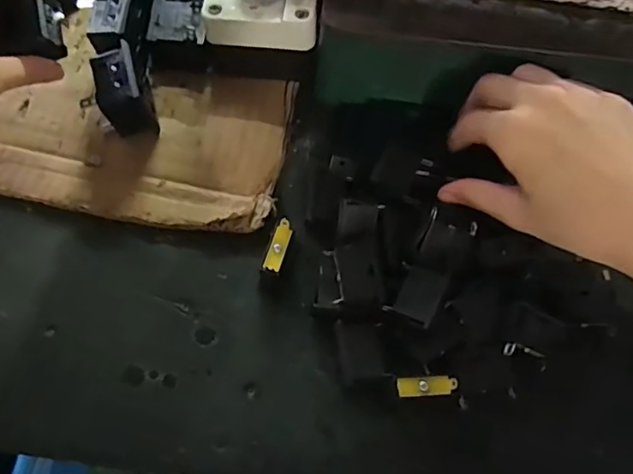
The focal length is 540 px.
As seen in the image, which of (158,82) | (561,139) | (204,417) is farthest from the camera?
(158,82)

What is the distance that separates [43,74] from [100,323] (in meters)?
0.147

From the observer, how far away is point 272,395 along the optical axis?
289 mm

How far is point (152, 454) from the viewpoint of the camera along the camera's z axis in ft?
0.894

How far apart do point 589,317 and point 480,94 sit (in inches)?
5.47

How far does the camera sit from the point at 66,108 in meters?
0.341

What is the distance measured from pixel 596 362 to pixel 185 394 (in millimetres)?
226

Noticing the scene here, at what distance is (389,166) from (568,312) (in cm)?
13.3

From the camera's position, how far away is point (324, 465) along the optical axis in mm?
278

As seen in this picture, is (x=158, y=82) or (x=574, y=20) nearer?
(x=574, y=20)

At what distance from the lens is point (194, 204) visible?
0.326 m

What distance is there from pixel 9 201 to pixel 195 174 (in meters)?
0.114

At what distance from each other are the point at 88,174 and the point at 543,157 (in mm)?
256

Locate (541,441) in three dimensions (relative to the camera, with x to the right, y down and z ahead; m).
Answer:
(0.119, 0.109, 0.289)

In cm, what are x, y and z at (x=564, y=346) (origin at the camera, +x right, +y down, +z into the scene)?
(13.6, 6.1, 30.3)

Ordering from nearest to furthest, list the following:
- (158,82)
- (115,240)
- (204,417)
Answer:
(204,417) → (115,240) → (158,82)

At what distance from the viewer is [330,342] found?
296 mm

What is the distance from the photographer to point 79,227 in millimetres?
318

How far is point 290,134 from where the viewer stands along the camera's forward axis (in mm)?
350

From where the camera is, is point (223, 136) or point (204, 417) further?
point (223, 136)

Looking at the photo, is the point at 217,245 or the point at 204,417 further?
the point at 217,245

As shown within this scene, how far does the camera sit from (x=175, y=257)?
31.7cm

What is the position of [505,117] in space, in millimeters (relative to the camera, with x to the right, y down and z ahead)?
(91, -57, 268)
